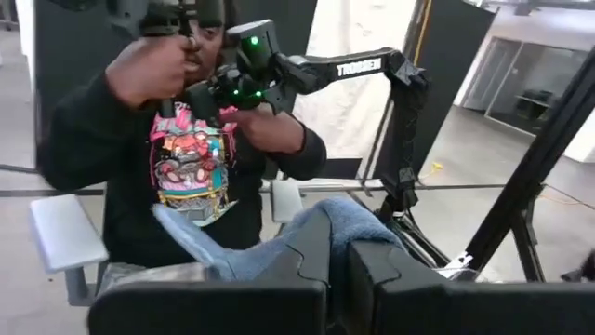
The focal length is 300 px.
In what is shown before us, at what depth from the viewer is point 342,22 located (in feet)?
7.155

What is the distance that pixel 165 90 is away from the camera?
53.2 centimetres

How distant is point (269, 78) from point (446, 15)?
8.334 ft

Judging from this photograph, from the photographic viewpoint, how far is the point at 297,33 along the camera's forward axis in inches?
80.80

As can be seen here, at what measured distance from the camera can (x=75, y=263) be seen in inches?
23.23

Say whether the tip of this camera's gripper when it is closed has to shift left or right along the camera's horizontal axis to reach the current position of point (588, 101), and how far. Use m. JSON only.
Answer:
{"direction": "right", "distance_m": 0.387}

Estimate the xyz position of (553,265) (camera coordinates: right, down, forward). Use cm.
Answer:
(207.0, 76.8, 239.2)

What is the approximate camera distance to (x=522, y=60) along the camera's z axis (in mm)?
5153

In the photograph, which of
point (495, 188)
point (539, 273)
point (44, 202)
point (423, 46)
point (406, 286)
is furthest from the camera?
point (495, 188)

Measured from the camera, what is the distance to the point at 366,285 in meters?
0.063

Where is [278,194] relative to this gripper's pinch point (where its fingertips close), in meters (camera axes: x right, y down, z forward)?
(-0.079, 0.062, 0.897)

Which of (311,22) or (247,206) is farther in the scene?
(311,22)

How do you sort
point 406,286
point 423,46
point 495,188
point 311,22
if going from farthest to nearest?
point 495,188 → point 423,46 → point 311,22 → point 406,286

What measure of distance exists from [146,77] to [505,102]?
646.7cm

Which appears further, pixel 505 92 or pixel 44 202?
pixel 505 92

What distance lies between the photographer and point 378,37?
234.7 cm

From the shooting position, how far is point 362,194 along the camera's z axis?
3104 millimetres

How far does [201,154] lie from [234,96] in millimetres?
272

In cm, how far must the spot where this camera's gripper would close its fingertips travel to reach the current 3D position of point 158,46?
51.2

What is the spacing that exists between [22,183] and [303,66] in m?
2.284

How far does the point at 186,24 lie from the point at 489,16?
2993 millimetres

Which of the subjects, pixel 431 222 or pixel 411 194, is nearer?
pixel 411 194

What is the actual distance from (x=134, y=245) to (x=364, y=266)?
80.0 centimetres

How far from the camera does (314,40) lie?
216.9cm

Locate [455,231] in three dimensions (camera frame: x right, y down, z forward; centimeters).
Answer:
(138.8, 53.4, 263.3)

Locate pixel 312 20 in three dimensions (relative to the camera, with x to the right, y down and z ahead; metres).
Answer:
(0.096, -1.040, 2.044)

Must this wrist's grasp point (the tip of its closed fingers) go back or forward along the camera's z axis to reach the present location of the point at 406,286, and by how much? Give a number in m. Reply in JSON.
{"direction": "back", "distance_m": 0.054}
